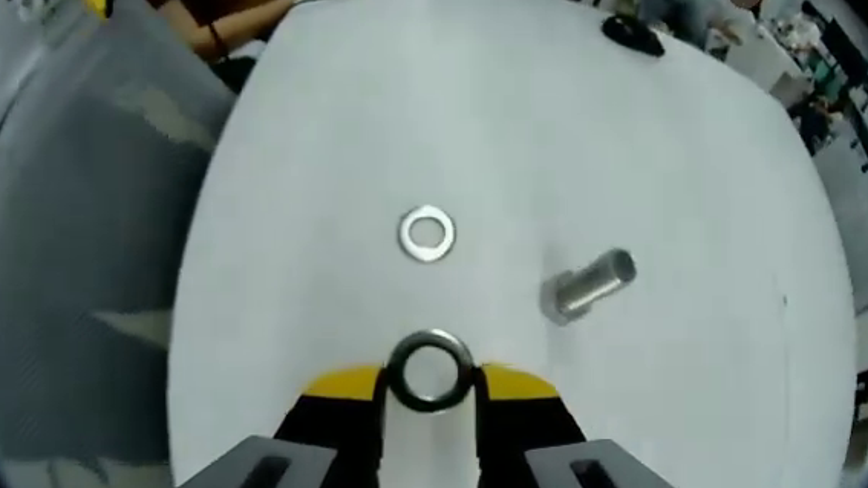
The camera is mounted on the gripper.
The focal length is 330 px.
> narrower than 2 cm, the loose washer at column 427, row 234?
Nope.
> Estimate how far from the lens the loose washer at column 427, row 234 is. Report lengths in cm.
19.6
